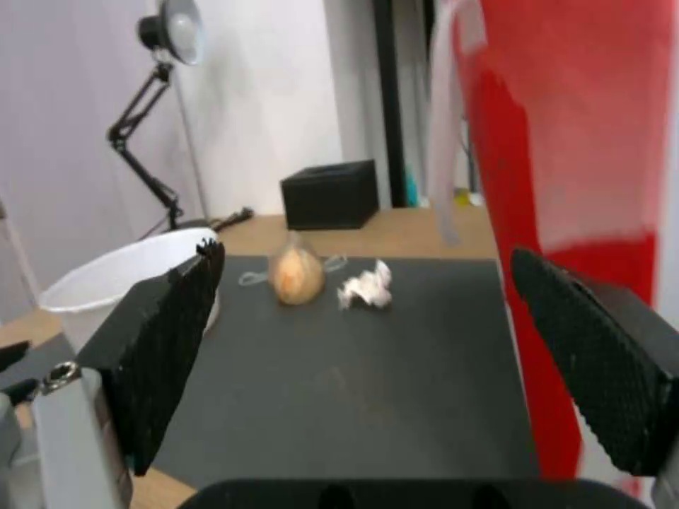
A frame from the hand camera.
1. Which is closest to the camera between the spot at pixel (585, 143) and the spot at pixel (422, 346)?
Weighing the spot at pixel (585, 143) against the spot at pixel (422, 346) for camera distance, the nearer is the spot at pixel (585, 143).
2. Between the spot at pixel (411, 258) and the spot at pixel (225, 396), which is further from where the shot was taken?
For the spot at pixel (225, 396) versus the spot at pixel (411, 258), the deeper object is the spot at pixel (411, 258).
3. nearer the camera? the spot at pixel (530, 380) or the spot at pixel (440, 372)
Of the spot at pixel (530, 380) and the spot at pixel (440, 372), the lower depth value goes to the spot at pixel (530, 380).
